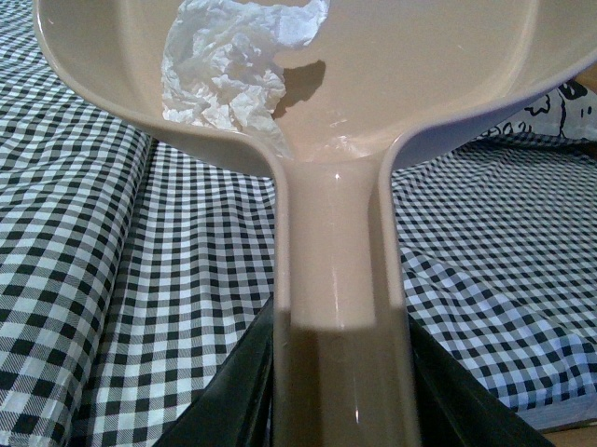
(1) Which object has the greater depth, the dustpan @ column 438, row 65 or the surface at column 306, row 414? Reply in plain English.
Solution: That would be the dustpan @ column 438, row 65.
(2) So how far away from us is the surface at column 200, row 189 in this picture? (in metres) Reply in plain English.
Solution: Roughly 0.563 m.
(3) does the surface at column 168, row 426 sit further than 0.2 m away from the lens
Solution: Yep
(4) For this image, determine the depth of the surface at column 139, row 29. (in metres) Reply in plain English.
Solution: Somewhere near 0.171 m.
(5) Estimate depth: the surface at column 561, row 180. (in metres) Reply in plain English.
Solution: I'd estimate 0.788 m.
